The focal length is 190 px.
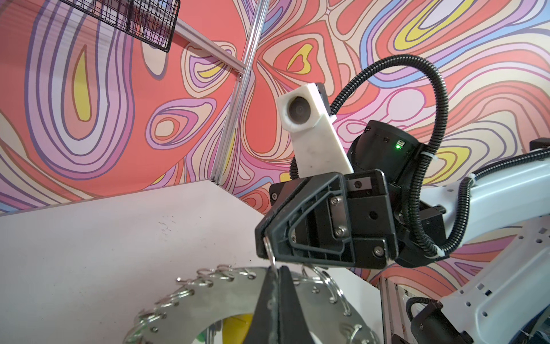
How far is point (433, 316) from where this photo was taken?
0.30 metres

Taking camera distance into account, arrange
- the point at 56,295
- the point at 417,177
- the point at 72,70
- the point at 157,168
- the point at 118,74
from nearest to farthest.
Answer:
the point at 417,177
the point at 56,295
the point at 72,70
the point at 118,74
the point at 157,168

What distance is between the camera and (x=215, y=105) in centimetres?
74.6

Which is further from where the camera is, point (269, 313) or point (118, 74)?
point (118, 74)

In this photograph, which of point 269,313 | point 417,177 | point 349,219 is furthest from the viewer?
point 417,177

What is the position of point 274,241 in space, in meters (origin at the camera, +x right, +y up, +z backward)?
(-0.001, -0.035, -0.099)

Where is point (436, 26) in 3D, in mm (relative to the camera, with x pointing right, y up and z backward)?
(426, 355, -511)

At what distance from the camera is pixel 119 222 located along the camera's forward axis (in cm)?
44.5

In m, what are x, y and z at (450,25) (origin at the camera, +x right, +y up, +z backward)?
(0.451, 0.348, -0.499)

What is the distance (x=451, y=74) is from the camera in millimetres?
505

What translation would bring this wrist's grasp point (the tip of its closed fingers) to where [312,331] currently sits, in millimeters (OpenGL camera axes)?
(19, -26, -4)

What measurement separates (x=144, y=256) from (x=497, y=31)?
0.93 meters

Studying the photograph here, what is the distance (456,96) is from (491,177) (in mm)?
378

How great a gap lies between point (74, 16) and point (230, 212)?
1.808 ft

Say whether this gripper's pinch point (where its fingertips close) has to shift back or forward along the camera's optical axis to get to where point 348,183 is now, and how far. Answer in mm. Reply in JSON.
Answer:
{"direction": "forward", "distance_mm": 65}

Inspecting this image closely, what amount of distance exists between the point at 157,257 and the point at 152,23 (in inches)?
18.83

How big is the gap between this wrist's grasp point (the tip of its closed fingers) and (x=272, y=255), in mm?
11

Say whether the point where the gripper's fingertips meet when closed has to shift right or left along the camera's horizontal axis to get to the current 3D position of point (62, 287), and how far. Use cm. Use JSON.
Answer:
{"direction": "left", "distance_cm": 32.5}

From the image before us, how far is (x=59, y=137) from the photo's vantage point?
418 millimetres

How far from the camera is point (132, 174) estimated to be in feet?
1.88

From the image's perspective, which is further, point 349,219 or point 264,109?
point 264,109

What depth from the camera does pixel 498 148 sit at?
0.48 meters

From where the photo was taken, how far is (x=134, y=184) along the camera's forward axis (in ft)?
1.94

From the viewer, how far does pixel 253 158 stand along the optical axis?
2.645ft

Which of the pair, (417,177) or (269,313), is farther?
(417,177)

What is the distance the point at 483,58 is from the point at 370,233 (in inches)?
24.77

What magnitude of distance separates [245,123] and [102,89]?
455 millimetres
